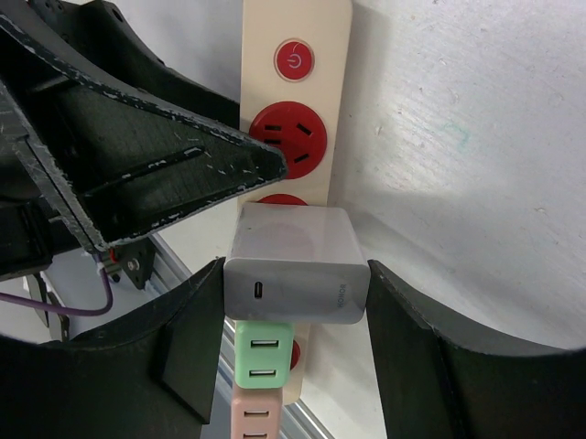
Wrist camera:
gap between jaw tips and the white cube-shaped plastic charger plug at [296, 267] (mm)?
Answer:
The fingertips are 18 mm from the white cube-shaped plastic charger plug at [296, 267].
